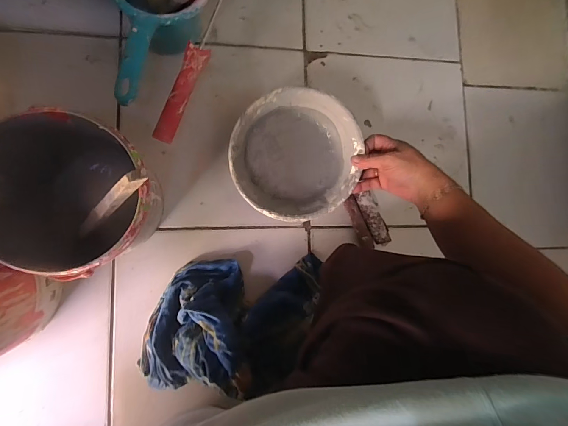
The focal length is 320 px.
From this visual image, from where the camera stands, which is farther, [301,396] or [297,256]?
[297,256]

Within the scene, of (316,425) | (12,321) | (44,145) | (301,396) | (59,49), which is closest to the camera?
(316,425)

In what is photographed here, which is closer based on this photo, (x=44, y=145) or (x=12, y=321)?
(x=12, y=321)

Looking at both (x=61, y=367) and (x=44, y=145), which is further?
(x=61, y=367)

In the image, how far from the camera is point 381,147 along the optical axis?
1.641 ft

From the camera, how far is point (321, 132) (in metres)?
0.545

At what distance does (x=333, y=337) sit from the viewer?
0.988ft

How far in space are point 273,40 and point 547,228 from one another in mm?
644

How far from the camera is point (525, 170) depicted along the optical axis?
0.687 meters

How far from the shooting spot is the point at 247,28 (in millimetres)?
564

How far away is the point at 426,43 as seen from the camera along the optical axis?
24.80 inches

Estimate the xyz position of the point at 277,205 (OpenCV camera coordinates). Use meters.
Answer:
(-0.013, -0.013, 0.551)

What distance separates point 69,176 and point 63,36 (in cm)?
23.1

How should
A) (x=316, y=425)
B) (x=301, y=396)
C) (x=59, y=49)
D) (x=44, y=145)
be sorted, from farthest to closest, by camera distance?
(x=59, y=49) > (x=44, y=145) > (x=301, y=396) > (x=316, y=425)

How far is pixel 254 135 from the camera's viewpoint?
522 millimetres

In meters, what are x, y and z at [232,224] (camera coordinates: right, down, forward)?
(-0.090, 0.019, 0.545)

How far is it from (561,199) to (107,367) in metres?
0.880

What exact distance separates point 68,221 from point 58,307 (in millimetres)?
129

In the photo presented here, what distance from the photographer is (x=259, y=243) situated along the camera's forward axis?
555mm

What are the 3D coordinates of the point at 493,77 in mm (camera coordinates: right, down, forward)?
(411, -270, 667)

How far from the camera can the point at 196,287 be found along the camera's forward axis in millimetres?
514

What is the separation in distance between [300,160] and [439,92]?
1.043 feet

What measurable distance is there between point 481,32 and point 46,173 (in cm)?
82.7
